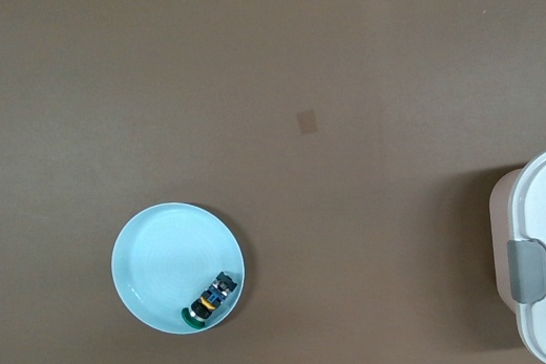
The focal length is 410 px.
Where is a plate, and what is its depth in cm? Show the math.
Pixel: (174, 247)
Endpoints: (111, 268), (244, 268)
Span in pixels = 244 - 111 = 133 px
Real span: about 18.5 cm
Distance = focal length * real span / span in pixels = 410 * 18.5 / 133 = 57.0 cm
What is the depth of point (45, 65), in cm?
54.0
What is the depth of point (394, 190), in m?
0.549
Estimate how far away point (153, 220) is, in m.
0.561
